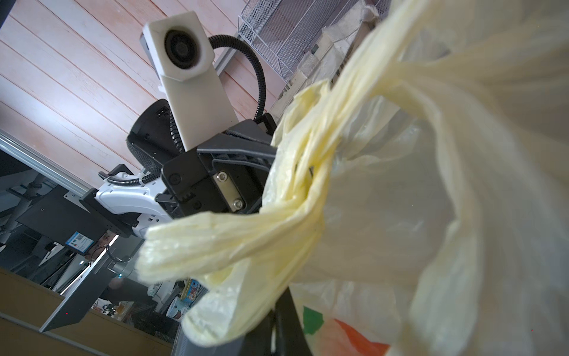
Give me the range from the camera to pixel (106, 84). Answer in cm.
61.6 centimetres
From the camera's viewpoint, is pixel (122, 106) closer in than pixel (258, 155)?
no
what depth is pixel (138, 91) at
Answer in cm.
63.2 centimetres
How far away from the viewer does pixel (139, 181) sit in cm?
32.6 centimetres
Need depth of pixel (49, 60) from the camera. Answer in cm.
58.3 centimetres
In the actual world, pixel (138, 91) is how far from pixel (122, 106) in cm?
6.9 centimetres
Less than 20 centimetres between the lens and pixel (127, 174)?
no
